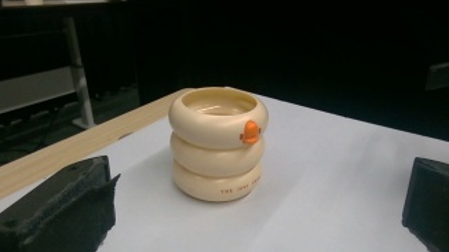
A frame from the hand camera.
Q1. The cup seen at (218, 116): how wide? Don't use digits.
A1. Ninety-seven millimetres.

